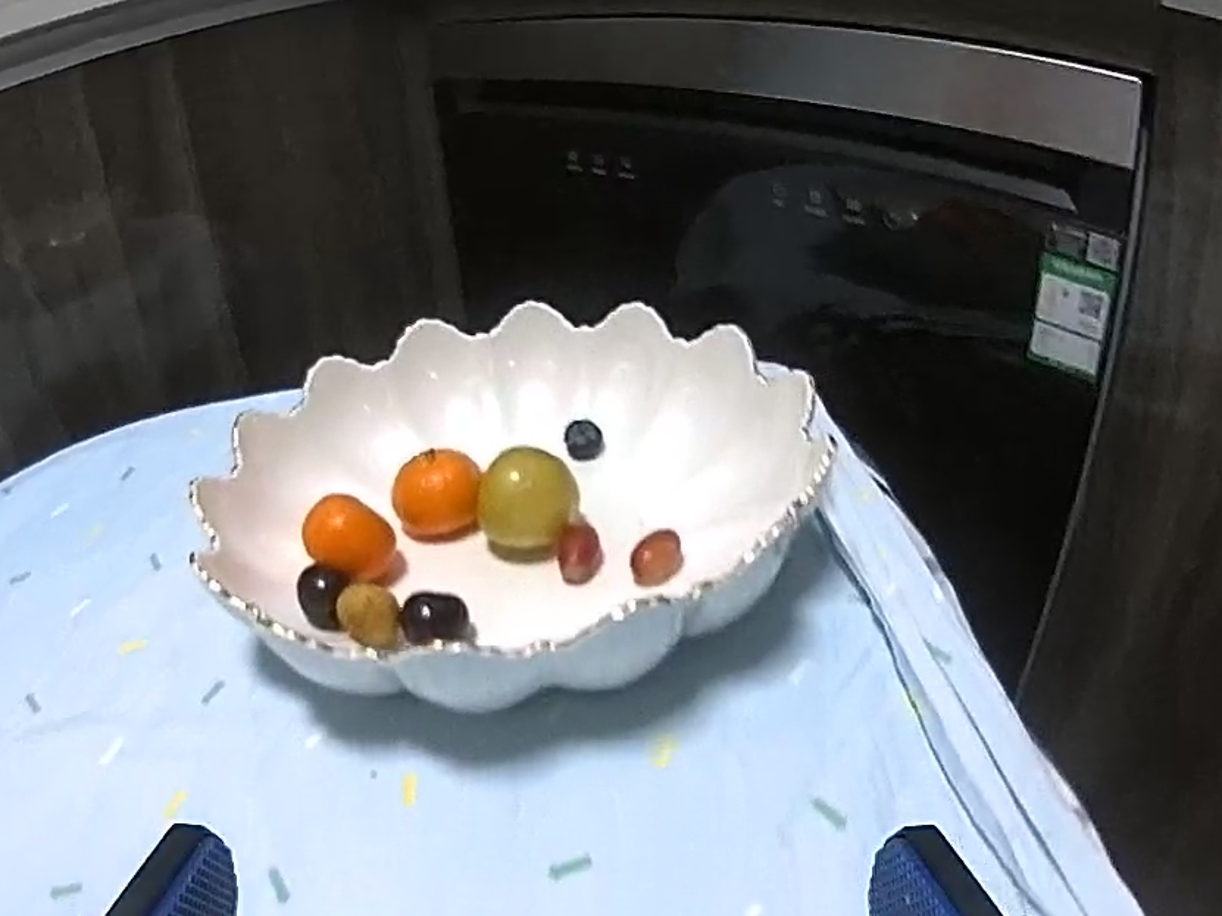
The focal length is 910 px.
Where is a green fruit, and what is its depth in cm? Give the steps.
Pixel: (527, 502)
Edge pixels: (527, 447), (527, 553)
Apparent size = 553 − 447 = 106 px
Real size ≈ 4.7 cm
Depth = focal length × real size / apparent size = 910 × 4.7 / 106 = 40.3 cm
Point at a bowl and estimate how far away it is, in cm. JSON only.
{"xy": [715, 443], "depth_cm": 43.7}
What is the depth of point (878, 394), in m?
0.56
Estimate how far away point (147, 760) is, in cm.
34.8
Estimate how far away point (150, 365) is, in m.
0.69
